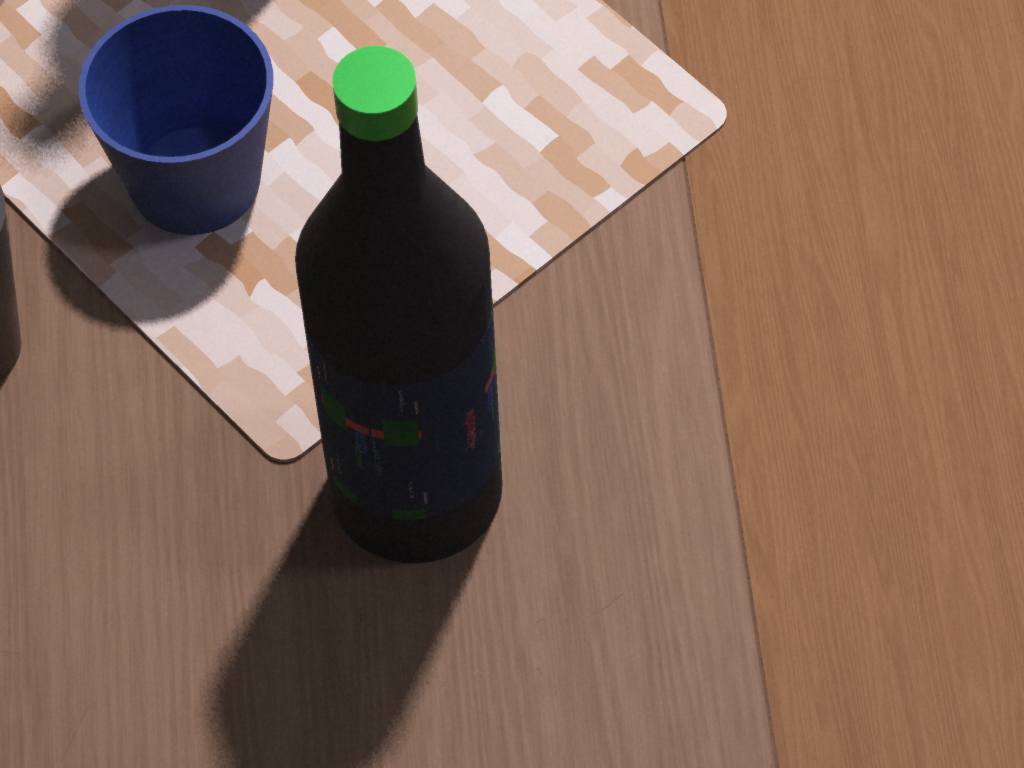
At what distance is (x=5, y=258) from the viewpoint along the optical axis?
134.4 cm

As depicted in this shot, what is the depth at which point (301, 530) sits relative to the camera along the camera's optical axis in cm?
136.8

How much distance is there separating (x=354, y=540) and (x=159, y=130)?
0.769 ft

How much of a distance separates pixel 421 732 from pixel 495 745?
0.032m

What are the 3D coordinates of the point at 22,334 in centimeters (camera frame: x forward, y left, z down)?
(142.4, 22.3, -2.3)

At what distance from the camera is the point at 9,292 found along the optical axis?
1367 millimetres

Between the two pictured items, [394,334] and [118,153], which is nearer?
[394,334]

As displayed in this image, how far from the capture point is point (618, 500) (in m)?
1.372

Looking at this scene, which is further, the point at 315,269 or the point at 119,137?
the point at 119,137

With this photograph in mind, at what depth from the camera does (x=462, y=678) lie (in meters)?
1.329

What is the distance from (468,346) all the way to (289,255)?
0.756 feet

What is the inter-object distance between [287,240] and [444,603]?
0.660ft

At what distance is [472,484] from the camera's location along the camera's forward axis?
1.320 metres

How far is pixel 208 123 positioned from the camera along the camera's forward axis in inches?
57.85

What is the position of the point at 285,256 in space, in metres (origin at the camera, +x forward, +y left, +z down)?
(1.439, 0.104, -0.059)

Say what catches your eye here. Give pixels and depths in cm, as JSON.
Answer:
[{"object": "bottle", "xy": [399, 330], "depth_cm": 119.7}]

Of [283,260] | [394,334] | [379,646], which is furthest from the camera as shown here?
[283,260]

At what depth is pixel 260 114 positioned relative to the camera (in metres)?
1.385
